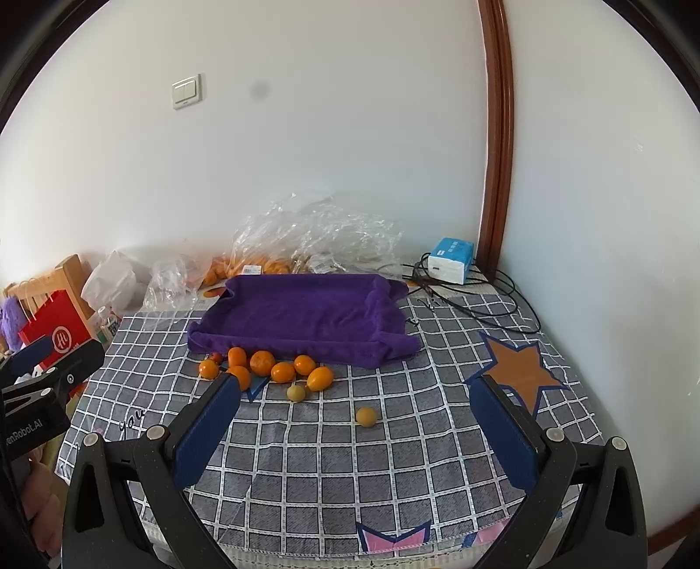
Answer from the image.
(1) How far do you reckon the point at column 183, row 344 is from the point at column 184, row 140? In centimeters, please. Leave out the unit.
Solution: 52.2
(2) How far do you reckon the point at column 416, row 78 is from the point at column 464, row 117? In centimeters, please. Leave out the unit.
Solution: 15.9
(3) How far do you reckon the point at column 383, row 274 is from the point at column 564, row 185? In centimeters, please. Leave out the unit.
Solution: 45.6
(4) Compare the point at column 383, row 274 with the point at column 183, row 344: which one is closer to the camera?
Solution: point at column 183, row 344
